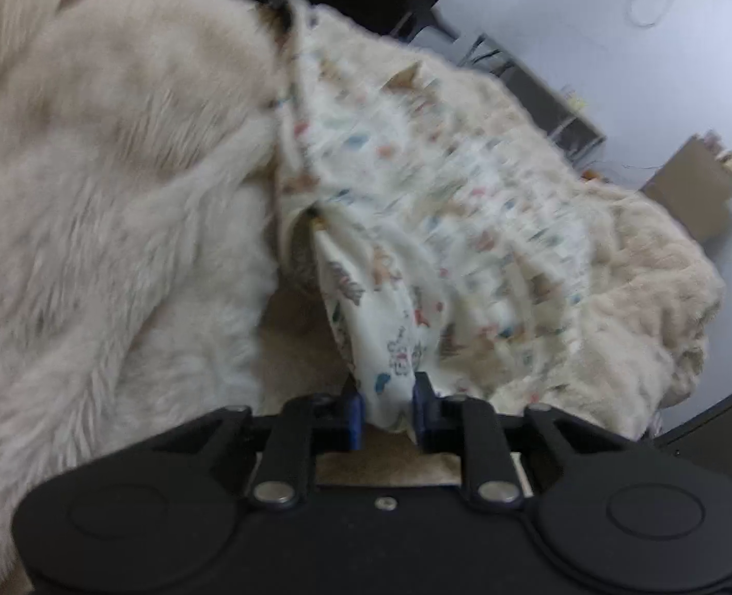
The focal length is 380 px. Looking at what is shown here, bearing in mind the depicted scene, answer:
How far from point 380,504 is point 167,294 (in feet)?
0.354

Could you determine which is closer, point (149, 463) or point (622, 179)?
point (149, 463)

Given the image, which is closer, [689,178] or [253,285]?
[253,285]

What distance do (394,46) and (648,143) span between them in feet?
4.883

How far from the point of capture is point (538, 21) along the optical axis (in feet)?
6.410

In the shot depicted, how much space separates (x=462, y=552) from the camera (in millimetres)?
45

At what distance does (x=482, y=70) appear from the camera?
7.196 feet

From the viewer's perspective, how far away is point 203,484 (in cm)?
5.6

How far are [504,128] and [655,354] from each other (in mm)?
793

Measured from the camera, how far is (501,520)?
0.050m

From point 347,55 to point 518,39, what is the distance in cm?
211.4

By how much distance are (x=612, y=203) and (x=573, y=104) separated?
1.426m

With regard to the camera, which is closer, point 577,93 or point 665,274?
point 665,274

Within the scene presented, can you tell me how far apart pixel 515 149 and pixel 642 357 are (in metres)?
0.673

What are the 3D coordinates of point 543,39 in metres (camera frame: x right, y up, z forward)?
(1.188, 1.769, 1.958)

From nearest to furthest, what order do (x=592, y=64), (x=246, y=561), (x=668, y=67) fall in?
(x=246, y=561) → (x=668, y=67) → (x=592, y=64)

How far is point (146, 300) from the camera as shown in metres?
0.116

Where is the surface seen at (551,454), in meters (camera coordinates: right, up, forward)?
(0.037, -0.032, 0.067)

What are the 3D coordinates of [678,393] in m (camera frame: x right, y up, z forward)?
(0.671, -0.214, 0.601)

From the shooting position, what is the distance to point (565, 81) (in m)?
1.889

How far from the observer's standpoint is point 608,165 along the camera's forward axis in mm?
1736

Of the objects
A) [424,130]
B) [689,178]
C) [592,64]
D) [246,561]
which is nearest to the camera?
[246,561]

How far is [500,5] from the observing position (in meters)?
2.033
